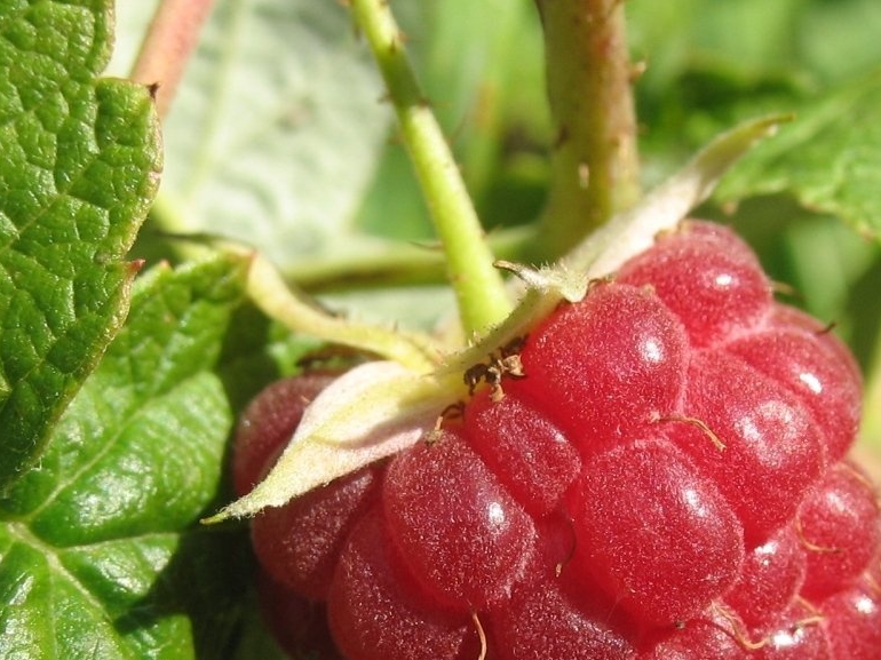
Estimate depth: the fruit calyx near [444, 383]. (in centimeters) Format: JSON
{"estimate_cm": 7.6}

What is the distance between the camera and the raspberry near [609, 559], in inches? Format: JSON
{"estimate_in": 2.9}

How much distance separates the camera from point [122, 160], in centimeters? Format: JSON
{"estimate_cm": 7.5}

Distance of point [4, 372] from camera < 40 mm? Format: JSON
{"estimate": false}

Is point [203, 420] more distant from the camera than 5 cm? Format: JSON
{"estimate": true}

